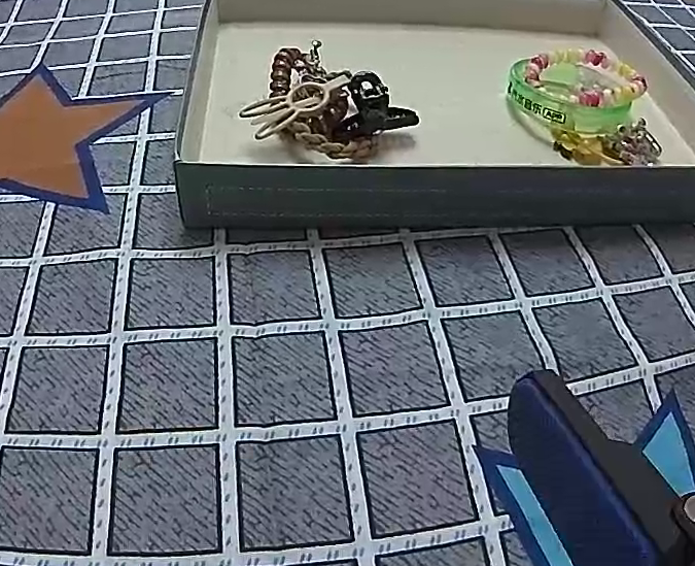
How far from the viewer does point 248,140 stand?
1.007 ft

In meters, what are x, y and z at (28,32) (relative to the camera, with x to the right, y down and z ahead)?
(-0.227, -0.177, 0.388)

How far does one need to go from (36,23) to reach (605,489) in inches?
18.49

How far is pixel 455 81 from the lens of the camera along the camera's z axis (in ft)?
1.18

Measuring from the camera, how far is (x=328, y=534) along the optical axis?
183 millimetres

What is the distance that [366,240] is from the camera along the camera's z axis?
0.887 feet

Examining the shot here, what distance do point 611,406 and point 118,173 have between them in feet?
0.79

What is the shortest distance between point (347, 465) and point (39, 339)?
0.400 ft

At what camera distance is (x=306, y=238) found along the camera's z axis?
0.27 metres

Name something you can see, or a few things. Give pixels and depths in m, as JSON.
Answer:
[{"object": "tray", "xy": [462, 196], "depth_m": 0.262}, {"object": "checked cloth", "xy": [237, 363], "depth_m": 0.222}]

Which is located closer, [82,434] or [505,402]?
[82,434]

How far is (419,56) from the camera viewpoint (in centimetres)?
38.0

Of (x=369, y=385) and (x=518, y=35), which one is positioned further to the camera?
(x=518, y=35)

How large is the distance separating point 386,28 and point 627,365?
27.7cm

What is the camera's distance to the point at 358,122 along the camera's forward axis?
0.30 meters

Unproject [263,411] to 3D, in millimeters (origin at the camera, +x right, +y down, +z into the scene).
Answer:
(-27, 44, 210)

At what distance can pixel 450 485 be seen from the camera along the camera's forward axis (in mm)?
197

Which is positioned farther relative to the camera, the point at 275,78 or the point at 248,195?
the point at 275,78
